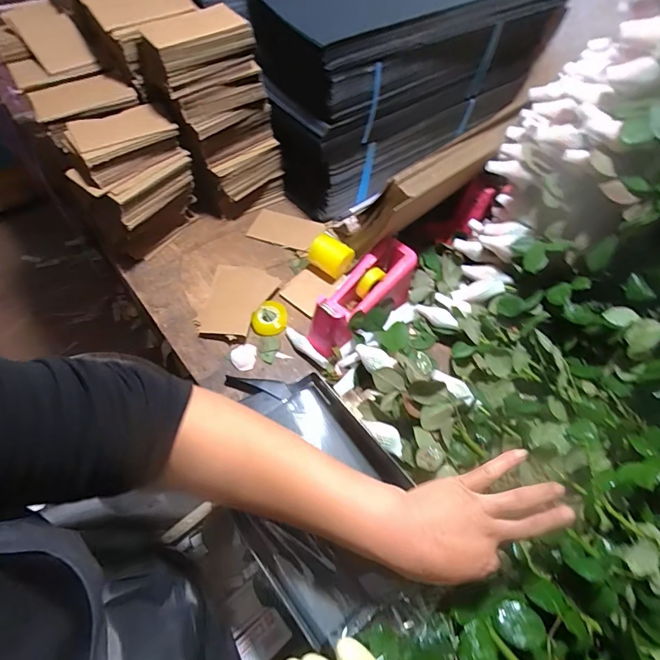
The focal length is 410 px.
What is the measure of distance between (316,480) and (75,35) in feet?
3.035

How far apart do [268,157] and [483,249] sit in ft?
1.345

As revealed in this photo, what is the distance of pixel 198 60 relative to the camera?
564mm

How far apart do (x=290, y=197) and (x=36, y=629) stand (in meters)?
0.734

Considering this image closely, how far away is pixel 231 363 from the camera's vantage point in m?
0.636

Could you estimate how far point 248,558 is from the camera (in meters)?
0.507

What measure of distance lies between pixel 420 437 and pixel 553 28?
83.0 cm

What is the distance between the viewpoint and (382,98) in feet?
2.126

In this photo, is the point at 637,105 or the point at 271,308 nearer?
the point at 637,105

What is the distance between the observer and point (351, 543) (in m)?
0.324

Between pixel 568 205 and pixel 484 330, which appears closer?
pixel 568 205

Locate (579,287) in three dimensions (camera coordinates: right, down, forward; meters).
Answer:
(0.349, -0.060, 0.572)

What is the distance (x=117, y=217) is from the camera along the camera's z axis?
65.1 cm

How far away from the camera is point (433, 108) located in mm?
745

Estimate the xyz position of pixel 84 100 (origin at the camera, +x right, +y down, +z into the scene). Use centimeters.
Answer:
(-41.0, -38.2, 68.2)

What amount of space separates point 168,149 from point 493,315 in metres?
0.570

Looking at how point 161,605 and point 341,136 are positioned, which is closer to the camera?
point 161,605

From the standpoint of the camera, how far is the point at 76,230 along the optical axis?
1.682 metres

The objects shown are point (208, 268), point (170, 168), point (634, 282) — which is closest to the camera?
point (634, 282)

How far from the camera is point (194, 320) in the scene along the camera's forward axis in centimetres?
66.7

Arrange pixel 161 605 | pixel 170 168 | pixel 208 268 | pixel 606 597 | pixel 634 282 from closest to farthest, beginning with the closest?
pixel 161 605
pixel 606 597
pixel 634 282
pixel 170 168
pixel 208 268

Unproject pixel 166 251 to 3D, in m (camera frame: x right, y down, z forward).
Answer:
(-0.298, -0.144, 0.747)

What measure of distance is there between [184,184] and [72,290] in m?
1.336
